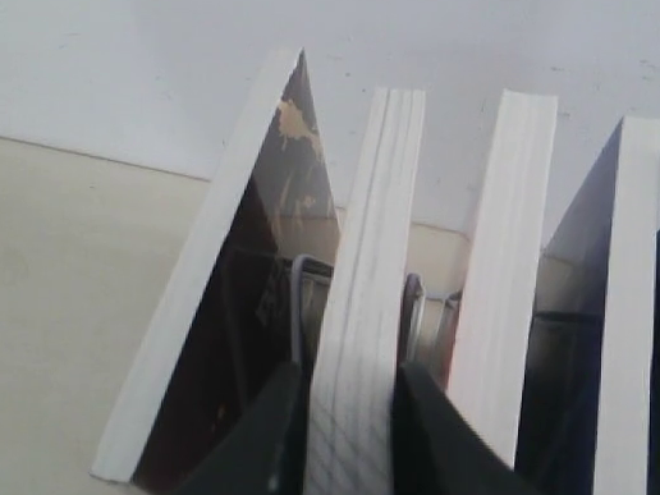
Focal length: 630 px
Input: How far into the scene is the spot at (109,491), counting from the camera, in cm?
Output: 34.4
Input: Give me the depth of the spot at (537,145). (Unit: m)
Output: 0.186
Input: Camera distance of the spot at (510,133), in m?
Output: 0.188
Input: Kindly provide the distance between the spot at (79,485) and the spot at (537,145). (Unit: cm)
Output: 29.9
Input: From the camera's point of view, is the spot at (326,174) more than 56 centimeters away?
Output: nope
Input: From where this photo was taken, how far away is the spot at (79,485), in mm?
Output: 348
